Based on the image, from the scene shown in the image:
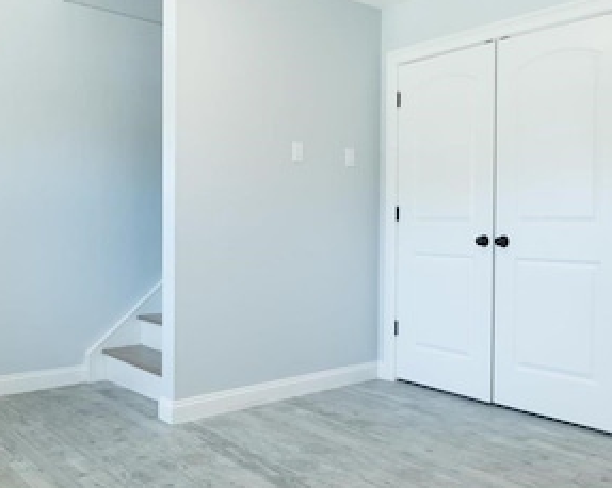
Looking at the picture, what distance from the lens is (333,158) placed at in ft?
12.4

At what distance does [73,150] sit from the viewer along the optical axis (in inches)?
162

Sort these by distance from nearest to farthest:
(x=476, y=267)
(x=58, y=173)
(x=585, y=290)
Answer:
1. (x=585, y=290)
2. (x=476, y=267)
3. (x=58, y=173)

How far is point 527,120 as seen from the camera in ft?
10.1

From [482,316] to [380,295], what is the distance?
0.83 meters

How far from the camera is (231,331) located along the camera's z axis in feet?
11.1

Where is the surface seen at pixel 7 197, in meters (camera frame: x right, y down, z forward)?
(-1.77, -0.29, 3.90)

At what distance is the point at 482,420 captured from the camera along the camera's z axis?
3.10 m

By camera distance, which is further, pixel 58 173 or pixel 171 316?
pixel 58 173

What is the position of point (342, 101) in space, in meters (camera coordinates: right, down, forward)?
(0.25, -0.91, 3.79)

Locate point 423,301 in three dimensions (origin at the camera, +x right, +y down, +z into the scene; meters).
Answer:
(0.75, 0.36, 3.73)

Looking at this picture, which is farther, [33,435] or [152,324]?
[152,324]

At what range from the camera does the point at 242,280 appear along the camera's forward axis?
341 cm

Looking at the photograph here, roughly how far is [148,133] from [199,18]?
1.39 m

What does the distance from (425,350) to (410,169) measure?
1148mm

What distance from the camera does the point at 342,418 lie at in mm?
3212

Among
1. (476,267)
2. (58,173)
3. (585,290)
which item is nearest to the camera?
(585,290)

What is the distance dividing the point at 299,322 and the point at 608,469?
1.85 m

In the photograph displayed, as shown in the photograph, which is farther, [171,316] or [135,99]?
[135,99]

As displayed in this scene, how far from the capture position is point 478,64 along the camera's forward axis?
334 centimetres

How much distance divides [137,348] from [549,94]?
3110mm

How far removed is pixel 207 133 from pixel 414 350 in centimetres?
182

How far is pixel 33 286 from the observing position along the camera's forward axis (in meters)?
3.99
